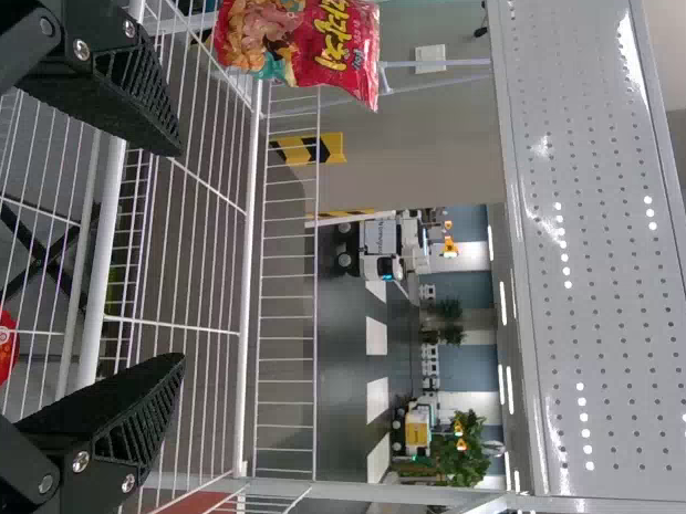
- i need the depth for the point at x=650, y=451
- 44.4 cm
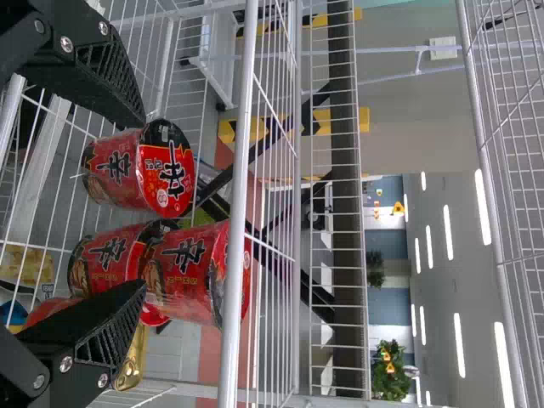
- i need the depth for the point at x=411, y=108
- 157.9 cm
